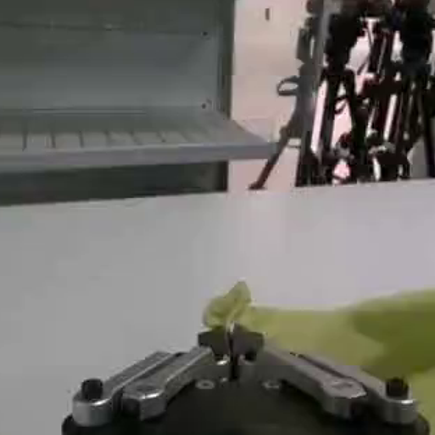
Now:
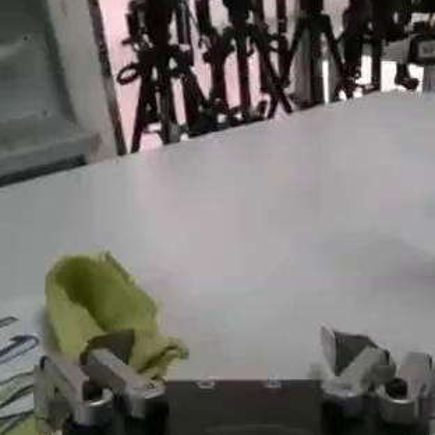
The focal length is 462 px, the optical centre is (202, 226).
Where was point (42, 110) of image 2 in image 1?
[202, 103]
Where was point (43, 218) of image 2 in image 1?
[354, 237]
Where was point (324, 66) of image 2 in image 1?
out of view
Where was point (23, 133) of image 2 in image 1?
[191, 124]
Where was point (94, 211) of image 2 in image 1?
[403, 241]
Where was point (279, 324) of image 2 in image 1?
out of view
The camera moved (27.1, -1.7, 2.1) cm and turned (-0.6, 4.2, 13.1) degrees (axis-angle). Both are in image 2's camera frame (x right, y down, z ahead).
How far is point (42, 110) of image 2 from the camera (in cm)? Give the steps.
Match in image 1: (202, 103)
Lens distortion: small
Without the rotation = (202, 103) rotated by (0.6, -4.2, -13.1) degrees = (140, 104)
Shift in x = 140 - 42 = 98 px
Pixels from centre = 140 - 202 = -62 px
Depth = (focal length · move right - pixels from centre · move ahead) / shift = (462 · 27.1 - (-62) · 2.1) / 98 = (12520.2 - (-130.2)) / 98 = 12650.4 / 98 = 129.1 cm
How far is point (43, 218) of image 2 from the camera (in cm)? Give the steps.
Match in image 1: (354, 237)
Lens distortion: small
Without the rotation = (354, 237) rotated by (0.6, -4.2, -13.1) degrees = (316, 202)
Shift in x = 316 - 43 = 273 px
Pixels from centre = 316 - 202 = 114 px
Depth = (focal length · move right - pixels from centre · move ahead) / shift = (462 · 27.1 - 114 · 2.1) / 273 = (12520.2 - 239.4) / 273 = 12280.8 / 273 = 45.0 cm
